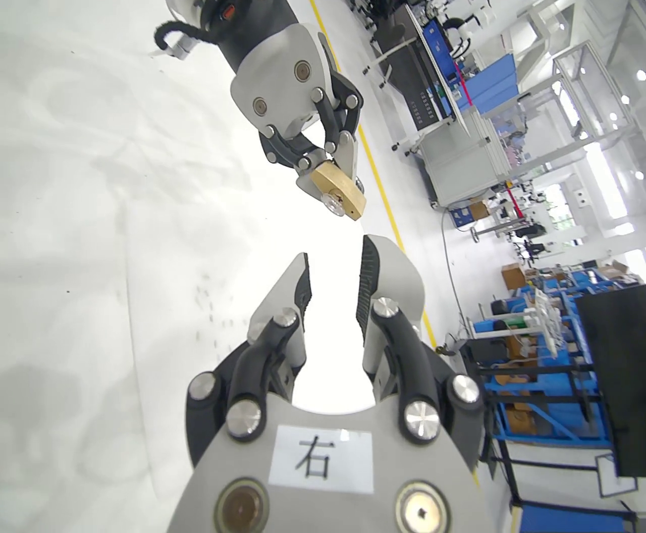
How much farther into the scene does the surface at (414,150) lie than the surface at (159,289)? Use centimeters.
About 290.0cm.
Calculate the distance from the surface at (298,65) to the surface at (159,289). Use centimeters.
Roughly 25.8cm in a straight line.
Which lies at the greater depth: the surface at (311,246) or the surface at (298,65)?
The surface at (311,246) is the more distant one.
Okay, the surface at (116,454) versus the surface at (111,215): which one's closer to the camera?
The surface at (116,454) is closer.
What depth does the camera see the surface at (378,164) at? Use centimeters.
About 247.0cm.
